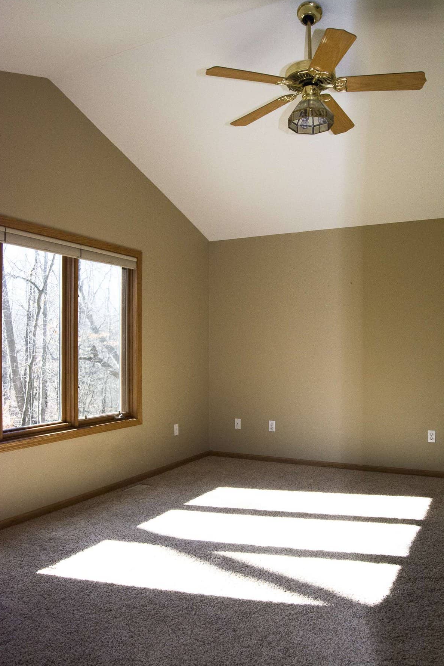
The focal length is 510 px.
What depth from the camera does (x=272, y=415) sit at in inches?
205

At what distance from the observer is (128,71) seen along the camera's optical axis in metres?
3.39

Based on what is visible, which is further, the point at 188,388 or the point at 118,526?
the point at 188,388

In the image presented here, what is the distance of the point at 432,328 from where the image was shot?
4.56 metres

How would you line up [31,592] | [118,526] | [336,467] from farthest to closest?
[336,467], [118,526], [31,592]

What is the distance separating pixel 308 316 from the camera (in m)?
5.07

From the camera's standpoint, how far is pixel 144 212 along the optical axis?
14.8 feet

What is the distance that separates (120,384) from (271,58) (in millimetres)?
2696

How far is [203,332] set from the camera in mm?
5445

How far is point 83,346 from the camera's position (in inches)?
155

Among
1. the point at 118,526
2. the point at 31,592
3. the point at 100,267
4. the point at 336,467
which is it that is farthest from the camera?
the point at 336,467

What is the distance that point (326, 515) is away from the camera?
138 inches

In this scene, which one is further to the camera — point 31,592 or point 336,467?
point 336,467

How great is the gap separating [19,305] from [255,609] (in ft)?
7.74

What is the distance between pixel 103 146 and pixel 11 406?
2.14m

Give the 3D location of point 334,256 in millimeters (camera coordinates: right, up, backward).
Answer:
(1089, 738, -4968)

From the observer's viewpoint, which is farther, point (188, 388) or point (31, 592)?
point (188, 388)

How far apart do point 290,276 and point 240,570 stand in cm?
317

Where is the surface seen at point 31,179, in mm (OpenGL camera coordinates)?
(-1276, 1026, -3433)

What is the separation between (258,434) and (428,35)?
146 inches

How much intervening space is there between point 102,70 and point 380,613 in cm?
351

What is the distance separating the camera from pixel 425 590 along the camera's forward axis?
7.90 feet

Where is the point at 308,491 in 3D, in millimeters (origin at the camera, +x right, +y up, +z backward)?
(693, -1267, -4103)
